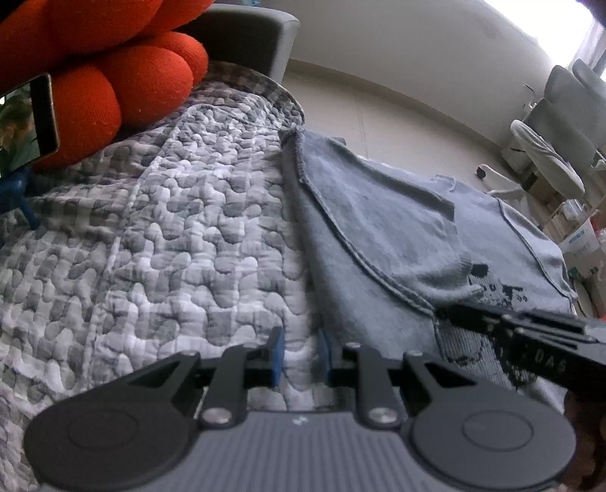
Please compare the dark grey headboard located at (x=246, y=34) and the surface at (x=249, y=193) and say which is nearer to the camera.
Looks like the surface at (x=249, y=193).

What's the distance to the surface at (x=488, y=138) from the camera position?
The camera is 176.3 cm from the surface at (x=488, y=138).

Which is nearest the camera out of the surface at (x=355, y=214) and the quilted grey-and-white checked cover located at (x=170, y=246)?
The quilted grey-and-white checked cover located at (x=170, y=246).

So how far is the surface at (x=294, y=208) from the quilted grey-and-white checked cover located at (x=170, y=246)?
I'd say 10.2 cm.

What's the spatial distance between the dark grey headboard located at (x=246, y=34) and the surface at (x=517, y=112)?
It comes to 230.7 cm.

